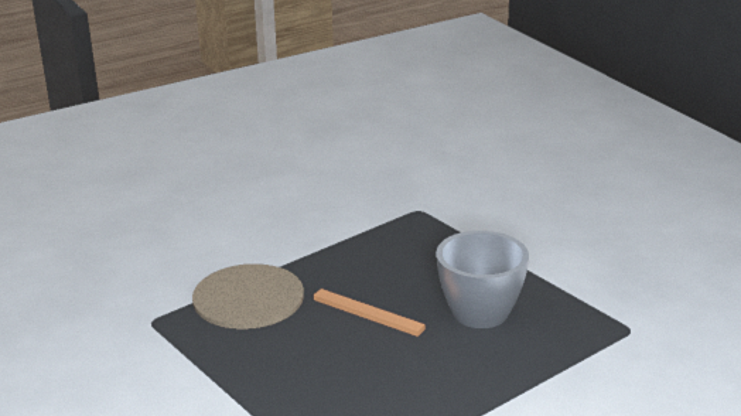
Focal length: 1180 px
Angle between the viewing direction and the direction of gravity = 61 degrees
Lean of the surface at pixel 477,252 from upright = 10 degrees
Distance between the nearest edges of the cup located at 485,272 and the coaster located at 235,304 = 4.4 in
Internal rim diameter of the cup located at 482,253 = 2.4 in
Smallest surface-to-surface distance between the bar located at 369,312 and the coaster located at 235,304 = 0.3 in
